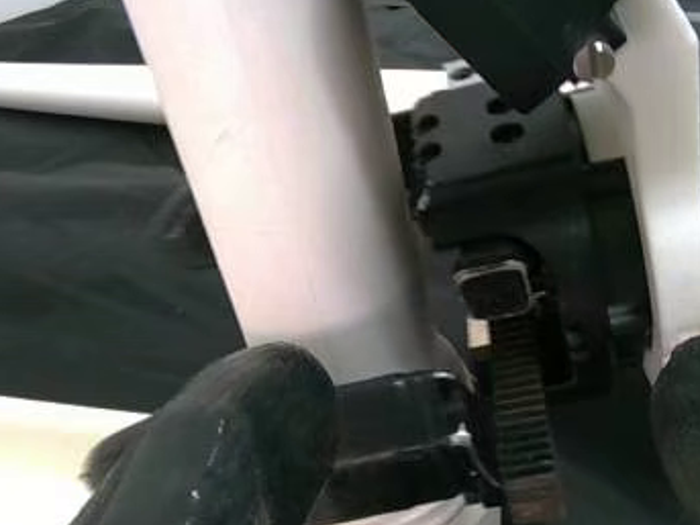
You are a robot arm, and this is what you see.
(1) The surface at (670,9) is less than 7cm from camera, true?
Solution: no
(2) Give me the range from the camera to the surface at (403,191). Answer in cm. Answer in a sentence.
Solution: In camera coordinates, the surface at (403,191) has a depth of 13.7cm.
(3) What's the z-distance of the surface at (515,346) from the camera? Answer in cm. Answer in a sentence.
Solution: The camera's distance to the surface at (515,346) comes out to 12.9cm.
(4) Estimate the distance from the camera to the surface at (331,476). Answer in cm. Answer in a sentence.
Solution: From the viewpoint of this photo, the surface at (331,476) is 11.4cm away.
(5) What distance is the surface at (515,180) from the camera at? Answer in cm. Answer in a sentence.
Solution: The estimated depth of the surface at (515,180) from the camera is 12.4cm.
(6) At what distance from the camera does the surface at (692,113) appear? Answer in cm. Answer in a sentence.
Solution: The surface at (692,113) appears at a camera distance of 11.3cm.
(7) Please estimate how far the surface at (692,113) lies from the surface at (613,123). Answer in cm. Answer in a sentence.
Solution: The surface at (613,123) lies at a distance from the surface at (692,113) of about 1.2cm.
